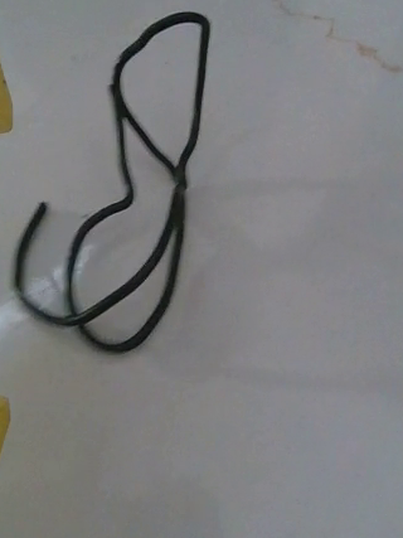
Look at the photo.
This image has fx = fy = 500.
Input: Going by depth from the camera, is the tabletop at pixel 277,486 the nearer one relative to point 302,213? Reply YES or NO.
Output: YES
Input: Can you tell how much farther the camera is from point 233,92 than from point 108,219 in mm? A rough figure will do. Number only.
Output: 26
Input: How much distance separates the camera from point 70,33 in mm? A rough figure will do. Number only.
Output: 184
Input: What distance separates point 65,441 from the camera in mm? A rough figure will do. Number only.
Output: 117
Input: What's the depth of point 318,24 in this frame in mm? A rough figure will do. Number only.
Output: 191
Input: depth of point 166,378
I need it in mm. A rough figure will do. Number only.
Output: 125
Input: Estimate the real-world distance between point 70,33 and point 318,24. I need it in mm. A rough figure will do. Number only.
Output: 96
